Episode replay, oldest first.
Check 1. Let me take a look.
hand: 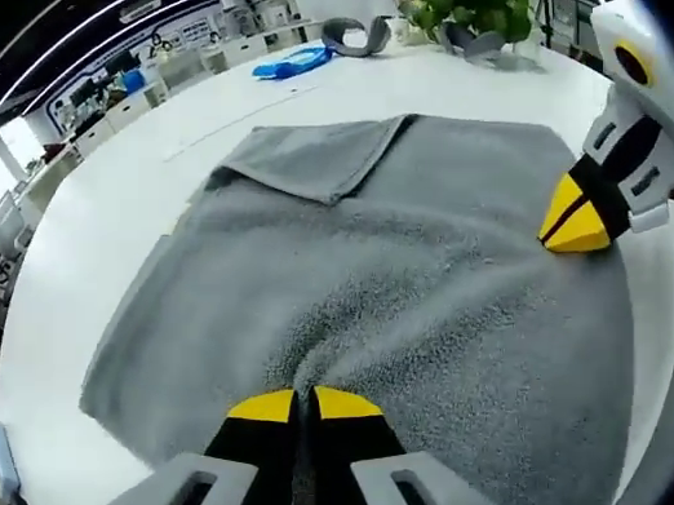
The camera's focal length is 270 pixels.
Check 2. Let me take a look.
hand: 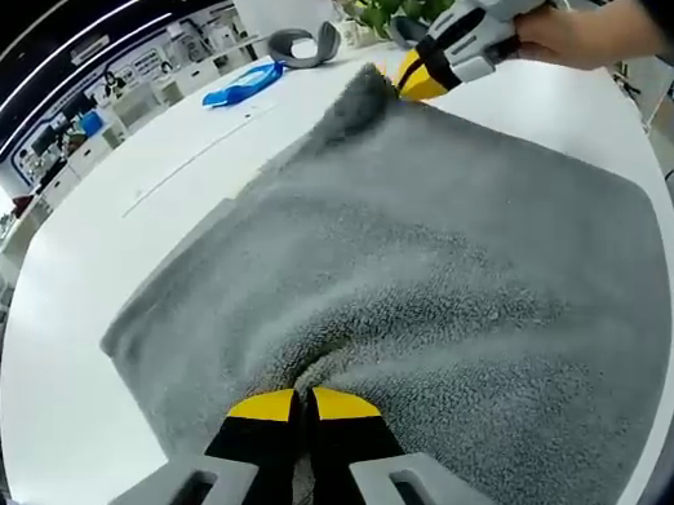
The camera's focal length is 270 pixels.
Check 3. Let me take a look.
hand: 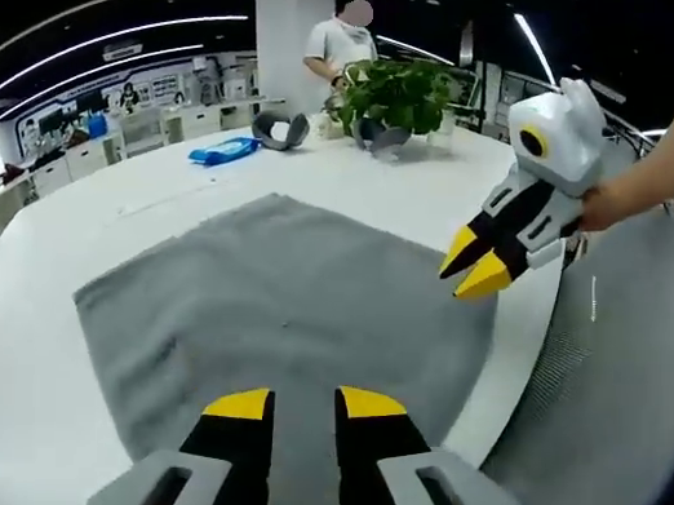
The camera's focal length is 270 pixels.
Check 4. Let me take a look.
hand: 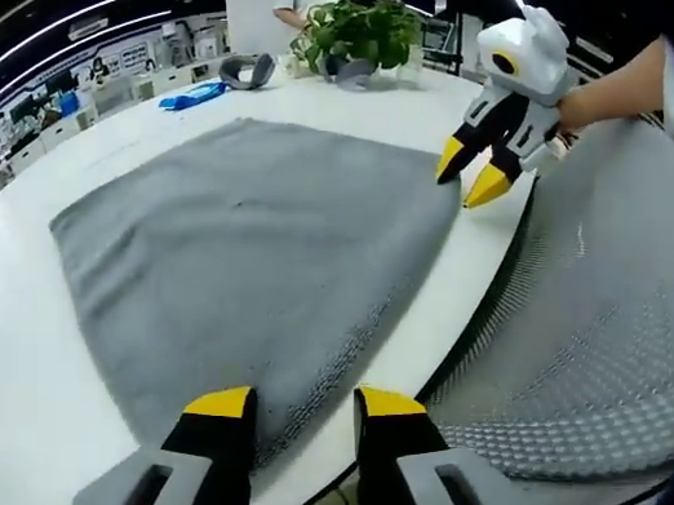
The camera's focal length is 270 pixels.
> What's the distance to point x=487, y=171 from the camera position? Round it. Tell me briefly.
Roughly 21 centimeters.
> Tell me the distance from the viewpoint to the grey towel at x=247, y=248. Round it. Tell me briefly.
18 centimeters.
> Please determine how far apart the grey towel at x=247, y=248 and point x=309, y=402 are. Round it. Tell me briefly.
Close to 11 centimeters.
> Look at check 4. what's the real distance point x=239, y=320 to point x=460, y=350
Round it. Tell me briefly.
Estimated: 13 centimeters.
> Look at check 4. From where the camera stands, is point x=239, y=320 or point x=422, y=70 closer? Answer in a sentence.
I'd say point x=239, y=320.
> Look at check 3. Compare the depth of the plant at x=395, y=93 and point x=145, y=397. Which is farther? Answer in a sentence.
The plant at x=395, y=93 is deeper.
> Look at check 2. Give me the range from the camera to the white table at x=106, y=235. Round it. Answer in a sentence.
The depth is 27 centimeters.
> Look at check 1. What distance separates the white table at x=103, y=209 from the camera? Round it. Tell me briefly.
About 29 centimeters.
